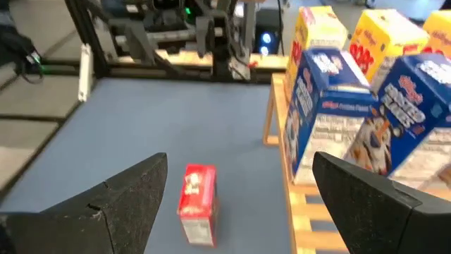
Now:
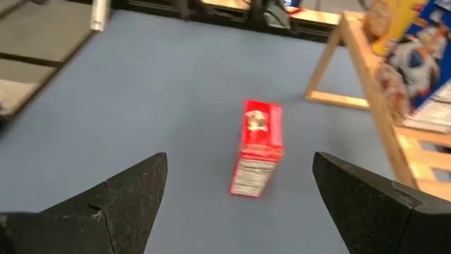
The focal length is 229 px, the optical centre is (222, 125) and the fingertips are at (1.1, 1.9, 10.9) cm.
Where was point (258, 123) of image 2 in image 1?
[193, 185]
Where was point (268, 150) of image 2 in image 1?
[200, 210]
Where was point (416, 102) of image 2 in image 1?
[295, 167]
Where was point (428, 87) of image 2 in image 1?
[296, 156]
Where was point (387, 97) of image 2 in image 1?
[286, 158]
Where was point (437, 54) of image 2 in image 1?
[297, 133]
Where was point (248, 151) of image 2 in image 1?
[184, 212]
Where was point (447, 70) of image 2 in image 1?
[301, 144]
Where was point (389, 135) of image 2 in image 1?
[286, 192]
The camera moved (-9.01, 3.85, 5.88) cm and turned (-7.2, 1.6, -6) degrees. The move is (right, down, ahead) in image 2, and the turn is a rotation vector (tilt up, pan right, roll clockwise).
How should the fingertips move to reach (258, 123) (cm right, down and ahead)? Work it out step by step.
Same point in image 1: (193, 185)
Lens distortion: small
With the camera's turn undone = (193, 185) rotated by (7.2, -1.6, 6) degrees = (183, 152)
Disparity in x = 183 - 258 = -75 px
Pixels from centre = 183 - 222 = -39 px
Depth = (focal length * move right - pixels from centre * move ahead) / disparity = (229 * (-9.01) - (-39) * 5.88) / (-75) = (-2063.29 - (-229.32)) / (-75) = -1833.97 / (-75) = 24.5 cm
Right of the camera = (x - centre x) * depth / focal length = (258 - 222) * 24.5 / 229 = 3.9 cm
Down from the camera = (y - centre y) * depth / focal length = (123 - 125) * 24.5 / 229 = -0.2 cm
Offset = (right, down, depth) - fingertips = (3.9, -0.2, 24.5) - (1.1, 1.9, 10.9) = (2.8, -2.1, 13.6) cm
Is that point where the fingertips would close? no
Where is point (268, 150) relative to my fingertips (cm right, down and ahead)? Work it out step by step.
Same point in image 1: (200, 210)
Lens distortion: small
With the camera's turn undone = (200, 210) rotated by (7.2, -1.6, 6) degrees = (187, 176)
Disparity in x = 187 - 268 = -81 px
Pixels from centre = 187 - 222 = -35 px
Depth = (focal length * move right - pixels from centre * move ahead) / disparity = (229 * (-9.01) - (-35) * 5.88) / (-81) = (-2063.29 - (-205.8)) / (-81) = -1857.49 / (-81) = 22.9 cm
Right of the camera = (x - centre x) * depth / focal length = (268 - 222) * 22.9 / 229 = 4.6 cm
Down from the camera = (y - centre y) * depth / focal length = (150 - 125) * 22.9 / 229 = 2.5 cm
Offset = (right, down, depth) - fingertips = (4.6, 2.5, 22.9) - (1.1, 1.9, 10.9) = (3.5, 0.6, 12.0) cm
Is that point where the fingertips would close? no
